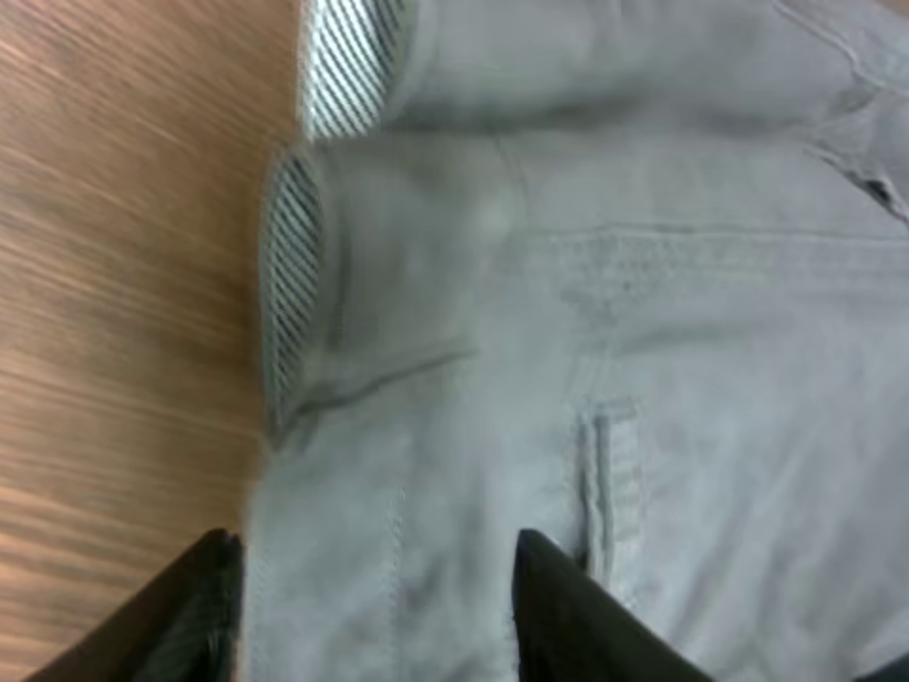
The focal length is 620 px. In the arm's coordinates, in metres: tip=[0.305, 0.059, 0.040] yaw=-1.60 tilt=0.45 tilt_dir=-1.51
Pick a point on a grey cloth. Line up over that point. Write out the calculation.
Grey cloth: pixel (646, 340)
Going straight down, the gripper lands at: (271, 398)
Offset right in the picture ≈ 0.119 m
Offset up in the picture ≈ -0.006 m (as if seen from straight overhead; perspective puts the point's pixel above the landing spot)
Picture right, in the arm's axes = (cos(yaw), sin(yaw)) = (cos(-1.60), sin(-1.60)) = (-0.029, -1.000)
Picture up, in the arm's axes = (-sin(yaw), cos(yaw)) = (1.000, -0.029)
Move = offset right × picture right + offset up × picture up = 0.119 × (-0.029, -1.000) + (-0.006) × (1.000, -0.029) = (-0.009, -0.119) m
New position = tip + move = (0.305, 0.059) + (-0.009, -0.119) = (0.296, -0.060) m
Length of the move = √((-0.009)² + (-0.119)²) = 0.119 m
Lined up before moving (within 0.02 m)? 0.119 ≥ 0.02, so no
